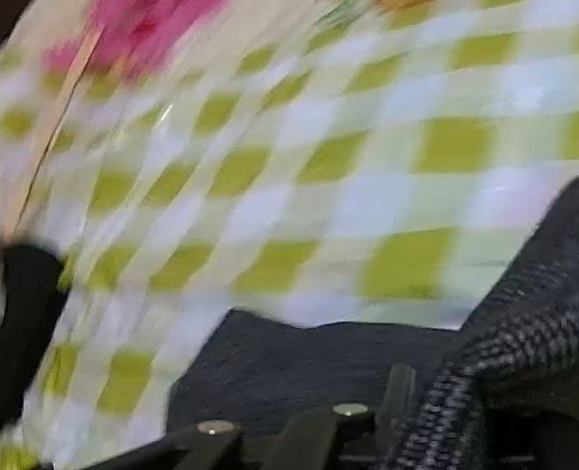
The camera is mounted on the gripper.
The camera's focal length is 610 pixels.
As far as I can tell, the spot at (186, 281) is 0.497 m from the camera.
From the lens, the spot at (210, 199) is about 0.569 m away.
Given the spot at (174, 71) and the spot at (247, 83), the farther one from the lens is the spot at (174, 71).
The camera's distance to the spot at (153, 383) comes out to 0.441 m.
